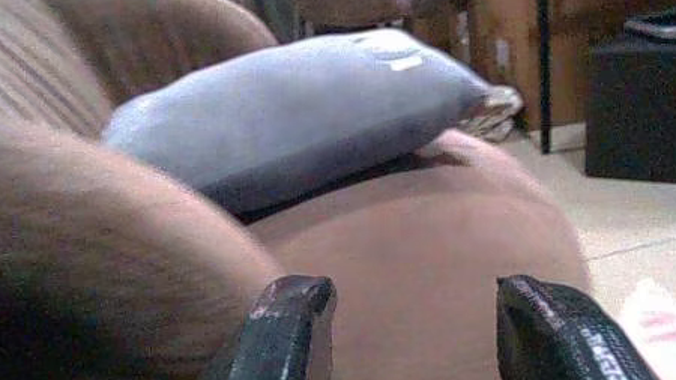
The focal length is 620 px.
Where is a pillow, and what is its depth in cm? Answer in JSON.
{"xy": [256, 129], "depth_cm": 60.3}
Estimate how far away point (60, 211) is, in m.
0.233
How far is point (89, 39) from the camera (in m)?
0.790
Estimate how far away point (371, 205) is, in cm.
61.8
